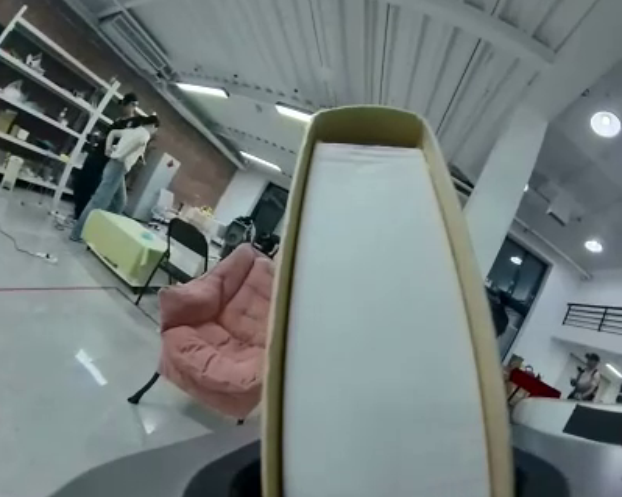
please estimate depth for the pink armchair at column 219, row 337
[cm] 109.3
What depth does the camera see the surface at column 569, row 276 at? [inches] 180.2
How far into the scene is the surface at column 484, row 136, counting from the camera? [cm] 193.0
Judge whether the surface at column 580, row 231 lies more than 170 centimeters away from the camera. Yes
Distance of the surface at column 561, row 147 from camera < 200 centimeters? No
